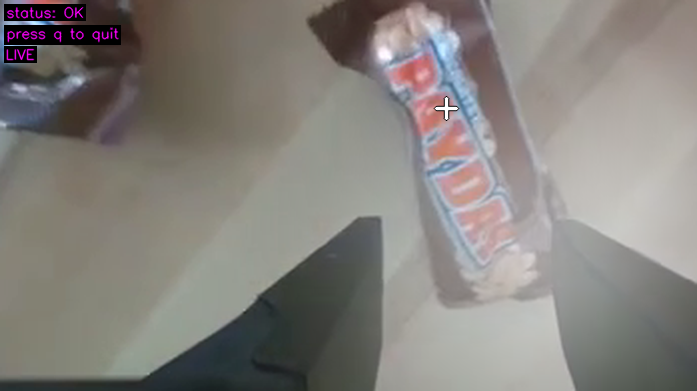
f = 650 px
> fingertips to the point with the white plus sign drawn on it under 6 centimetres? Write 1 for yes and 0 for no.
1
